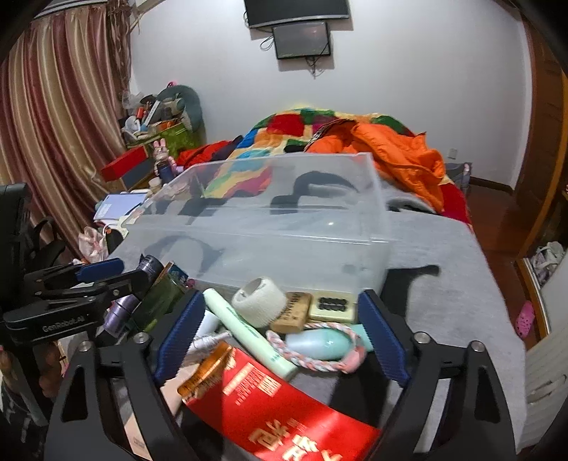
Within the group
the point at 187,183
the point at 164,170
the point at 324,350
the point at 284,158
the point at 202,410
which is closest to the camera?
the point at 202,410

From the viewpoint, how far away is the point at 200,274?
0.22m

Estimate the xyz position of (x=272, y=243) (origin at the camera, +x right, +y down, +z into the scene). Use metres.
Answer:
(-0.005, 0.006, 0.158)

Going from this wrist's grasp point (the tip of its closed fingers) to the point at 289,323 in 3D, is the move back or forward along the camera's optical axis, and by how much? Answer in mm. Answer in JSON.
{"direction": "forward", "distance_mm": 20}

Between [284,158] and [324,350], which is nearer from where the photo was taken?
[324,350]

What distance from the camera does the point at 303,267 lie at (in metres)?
0.16

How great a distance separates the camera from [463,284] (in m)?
0.15

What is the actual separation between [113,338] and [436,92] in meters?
2.05

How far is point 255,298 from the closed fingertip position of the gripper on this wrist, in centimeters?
3.2

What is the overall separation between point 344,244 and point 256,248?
67 mm

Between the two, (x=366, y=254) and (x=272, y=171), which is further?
(x=272, y=171)

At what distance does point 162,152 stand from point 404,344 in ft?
4.41

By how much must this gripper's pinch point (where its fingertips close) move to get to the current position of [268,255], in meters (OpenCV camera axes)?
(-0.010, -0.021, 0.039)

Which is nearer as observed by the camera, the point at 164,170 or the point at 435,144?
the point at 164,170

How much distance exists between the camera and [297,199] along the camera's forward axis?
307 millimetres

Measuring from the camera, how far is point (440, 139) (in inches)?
52.56

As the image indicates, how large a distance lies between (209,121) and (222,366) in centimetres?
205.3

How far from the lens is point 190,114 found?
1.56m

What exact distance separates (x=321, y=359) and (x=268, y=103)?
1831 mm

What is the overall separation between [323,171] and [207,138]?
6.369 ft

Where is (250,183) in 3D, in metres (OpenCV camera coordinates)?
(-0.042, -0.075, 0.308)

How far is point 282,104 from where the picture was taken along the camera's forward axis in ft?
5.01

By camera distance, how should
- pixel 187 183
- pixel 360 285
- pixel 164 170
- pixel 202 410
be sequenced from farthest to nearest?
1. pixel 164 170
2. pixel 187 183
3. pixel 360 285
4. pixel 202 410

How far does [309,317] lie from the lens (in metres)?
0.16

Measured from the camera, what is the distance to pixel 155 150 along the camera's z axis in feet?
3.50

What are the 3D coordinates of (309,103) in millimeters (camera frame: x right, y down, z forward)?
(236, -1027, 1480)

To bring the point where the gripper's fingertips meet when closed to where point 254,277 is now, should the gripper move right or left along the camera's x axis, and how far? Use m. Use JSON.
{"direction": "left", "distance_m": 0.024}
